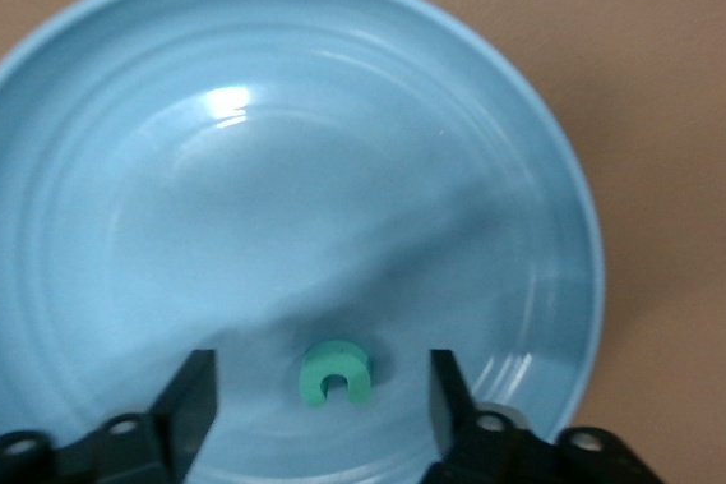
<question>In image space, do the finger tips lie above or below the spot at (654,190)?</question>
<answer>Below.</answer>
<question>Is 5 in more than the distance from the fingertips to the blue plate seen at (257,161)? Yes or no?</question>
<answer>Yes.</answer>
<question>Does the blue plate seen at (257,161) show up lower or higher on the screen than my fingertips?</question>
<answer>Higher.</answer>
